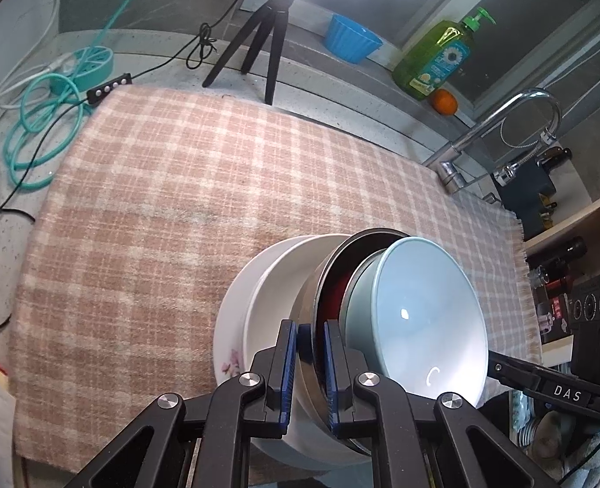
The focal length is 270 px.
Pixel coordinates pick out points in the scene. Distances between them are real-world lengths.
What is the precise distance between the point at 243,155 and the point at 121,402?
0.260m

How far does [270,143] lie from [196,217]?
0.137m

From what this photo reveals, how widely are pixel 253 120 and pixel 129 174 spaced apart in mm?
170

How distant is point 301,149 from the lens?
1.062 feet

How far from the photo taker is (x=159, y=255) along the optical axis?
0.199 m

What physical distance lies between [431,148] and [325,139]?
0.395m

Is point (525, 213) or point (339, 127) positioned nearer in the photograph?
point (339, 127)

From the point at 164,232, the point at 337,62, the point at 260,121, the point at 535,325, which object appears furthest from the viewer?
the point at 535,325

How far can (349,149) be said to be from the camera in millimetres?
372

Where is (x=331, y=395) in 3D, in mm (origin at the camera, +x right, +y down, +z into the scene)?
(9, 47, 74)

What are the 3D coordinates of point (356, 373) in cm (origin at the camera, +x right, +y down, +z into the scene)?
(1.8, 4.3, 8.1)

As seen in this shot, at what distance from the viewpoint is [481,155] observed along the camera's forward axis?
24.45 inches

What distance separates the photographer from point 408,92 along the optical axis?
0.484 meters

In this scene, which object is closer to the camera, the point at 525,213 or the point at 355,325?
the point at 355,325

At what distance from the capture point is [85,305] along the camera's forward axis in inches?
6.06

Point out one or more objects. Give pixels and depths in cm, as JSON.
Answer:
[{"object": "blue cup", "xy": [352, 41], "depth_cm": 37.9}, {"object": "steel bowl", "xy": [310, 291], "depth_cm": 12.4}, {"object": "plaid cloth", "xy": [164, 212], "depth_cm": 21.3}, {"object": "faucet", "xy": [486, 125], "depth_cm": 35.7}, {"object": "green soap bottle", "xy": [439, 54], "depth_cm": 38.4}, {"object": "pale blue bowl", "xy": [413, 312], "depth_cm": 14.2}]

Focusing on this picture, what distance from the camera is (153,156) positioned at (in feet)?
0.753

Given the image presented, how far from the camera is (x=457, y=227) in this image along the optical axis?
431 millimetres
